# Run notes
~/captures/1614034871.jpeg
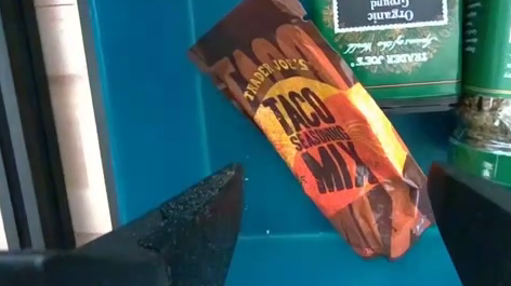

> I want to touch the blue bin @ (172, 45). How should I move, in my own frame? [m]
Left 0.073 m, up 0.030 m, forward 0.069 m.
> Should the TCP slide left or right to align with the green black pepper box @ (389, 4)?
Right.
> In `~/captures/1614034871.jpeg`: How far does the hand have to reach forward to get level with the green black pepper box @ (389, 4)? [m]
0.045 m.
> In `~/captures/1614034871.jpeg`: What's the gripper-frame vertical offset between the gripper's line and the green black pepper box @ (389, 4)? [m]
Up 0.049 m.
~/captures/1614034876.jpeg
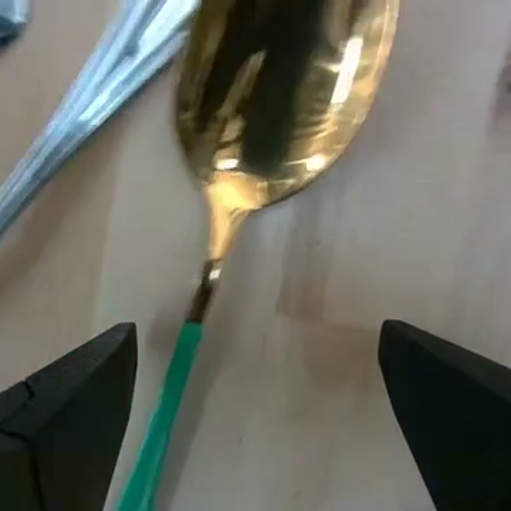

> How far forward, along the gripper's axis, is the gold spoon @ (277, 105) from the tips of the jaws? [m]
0.012 m.
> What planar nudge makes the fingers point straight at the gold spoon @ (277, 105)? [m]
Right 0.003 m, up 0.053 m.
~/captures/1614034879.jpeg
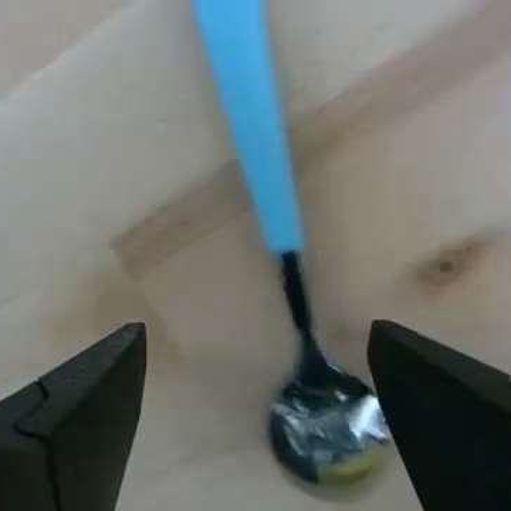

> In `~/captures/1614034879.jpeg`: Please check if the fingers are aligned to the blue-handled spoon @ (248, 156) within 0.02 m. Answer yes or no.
No.
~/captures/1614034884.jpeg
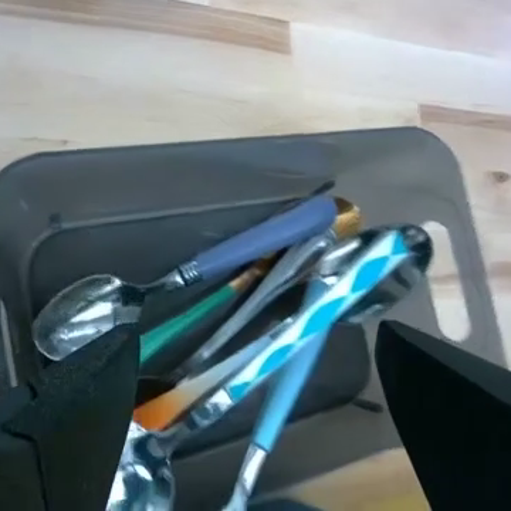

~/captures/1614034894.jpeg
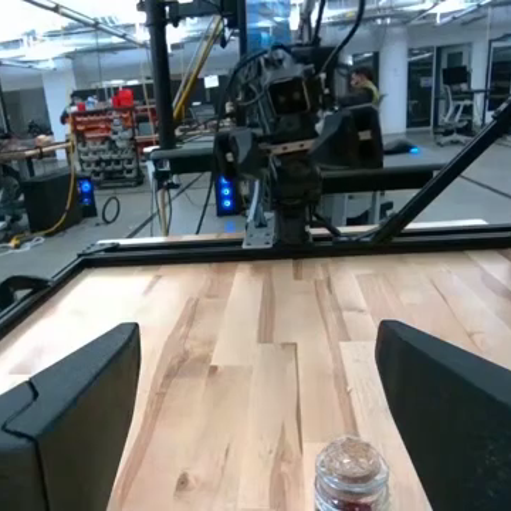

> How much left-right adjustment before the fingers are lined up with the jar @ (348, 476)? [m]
Right 0.061 m.
